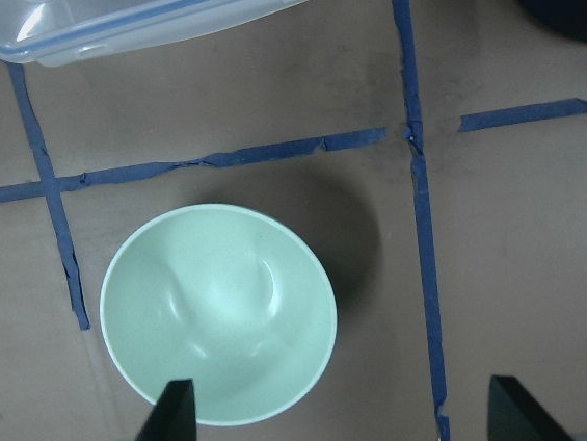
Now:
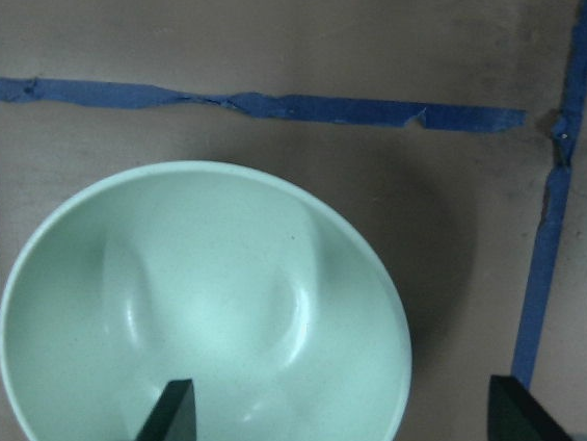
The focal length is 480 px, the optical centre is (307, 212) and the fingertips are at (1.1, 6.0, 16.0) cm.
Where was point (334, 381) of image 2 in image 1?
[303, 319]
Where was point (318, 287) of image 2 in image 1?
[282, 265]
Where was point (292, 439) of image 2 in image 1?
[286, 361]
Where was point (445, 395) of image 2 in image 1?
[385, 316]
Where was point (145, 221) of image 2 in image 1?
[169, 245]
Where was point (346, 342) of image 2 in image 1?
[305, 296]
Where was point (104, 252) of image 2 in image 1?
[149, 270]
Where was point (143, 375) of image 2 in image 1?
[189, 342]
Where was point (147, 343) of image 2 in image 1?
[187, 322]
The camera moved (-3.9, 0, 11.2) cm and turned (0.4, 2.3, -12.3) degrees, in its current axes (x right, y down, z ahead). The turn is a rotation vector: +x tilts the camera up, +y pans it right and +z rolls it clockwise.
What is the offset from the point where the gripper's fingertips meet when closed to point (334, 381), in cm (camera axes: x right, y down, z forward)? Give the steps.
Match in image 1: (303, 319)
Lens distortion: small
Corrected for the turn = (303, 319) rotated by (-0.4, -2.3, 12.3) degrees = (261, 317)
Parallax in x = 261 − 334 = -73 px
Pixels from centre = 261 − 307 = -46 px
Depth = (focal length × move right − pixels from centre × move ahead) / parallax = (480 × (-3.9) − (-46) × 11.2) / (-73) = (-1872 − (-515.2)) / (-73) = -1356.8 / (-73) = 18.6 cm
Right of the camera = (x − centre x) × depth / focal length = (334 − 307) × 18.6 / 480 = 1.0 cm
Down from the camera = (y − centre y) × depth / focal length = (381 − 212) × 18.6 / 480 = 6.5 cm
Offset = (right, down, depth) − fingertips = (1.0, 6.5, 18.6) − (1.1, 6.0, 16.0) = (-0.1, 0.5, 2.6) cm
Between the fingers? no
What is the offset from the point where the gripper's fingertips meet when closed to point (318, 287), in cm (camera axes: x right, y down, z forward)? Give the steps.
Match in image 1: (282, 265)
Lens distortion: small
Corrected for the turn = (282, 265) rotated by (-0.4, -2.3, 12.3) degrees = (252, 260)
Parallax in x = 252 − 318 = -66 px
Pixels from centre = 252 − 307 = -55 px
Depth = (focal length × move right − pixels from centre × move ahead) / parallax = (480 × (-3.9) − (-55) × 11.2) / (-66) = (-1872 − (-616)) / (-66) = -1256 / (-66) = 19.0 cm
Right of the camera = (x − centre x) × depth / focal length = (318 − 307) × 19.0 / 480 = 0.4 cm
Down from the camera = (y − centre y) × depth / focal length = (287 − 212) × 19.0 / 480 = 3.0 cm
Offset = (right, down, depth) − fingertips = (0.4, 3.0, 19.0) − (1.1, 6.0, 16.0) = (-0.7, -3.0, 3.0) cm
Between the fingers? no
